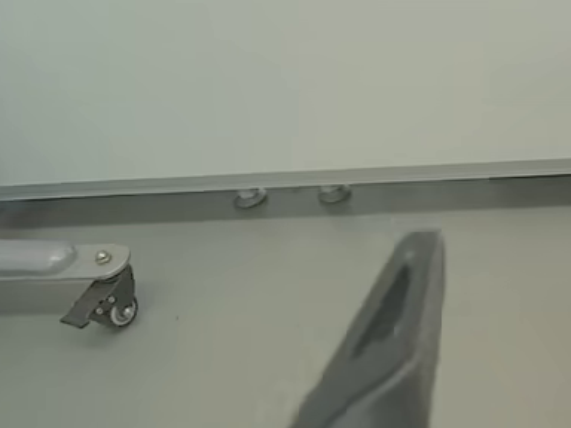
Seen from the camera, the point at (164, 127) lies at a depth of 82.2 cm.
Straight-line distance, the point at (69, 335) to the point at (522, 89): 52.8 cm.
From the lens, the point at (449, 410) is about 61.3 cm away.
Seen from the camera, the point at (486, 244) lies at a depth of 75.6 cm.
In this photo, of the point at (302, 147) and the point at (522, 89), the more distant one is the point at (302, 147).
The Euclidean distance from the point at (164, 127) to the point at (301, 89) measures 16.1 cm.
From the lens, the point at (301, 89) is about 74.5 cm away.
